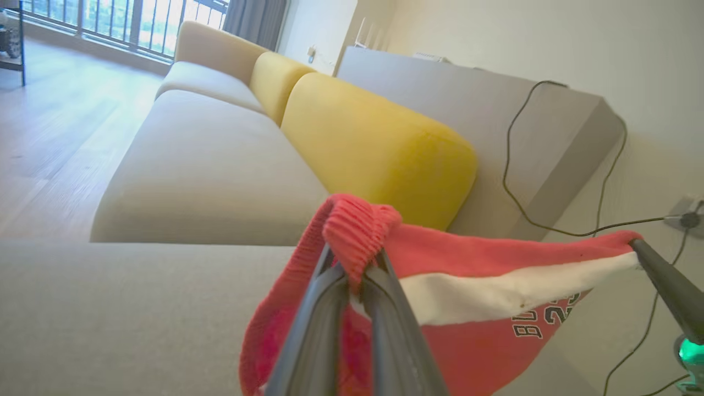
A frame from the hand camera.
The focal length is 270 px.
> What's the depth of the spot at pixel <150, 222> in this frame (centimetres)? Digits only.
50.3
> Report the depth value at the spot at pixel <291, 99>. (Unit: centimetres) Digits only.
147.1
> How far is the spot at pixel <79, 241> from where the picture was taken (centimetres)? Digits only.
76.4
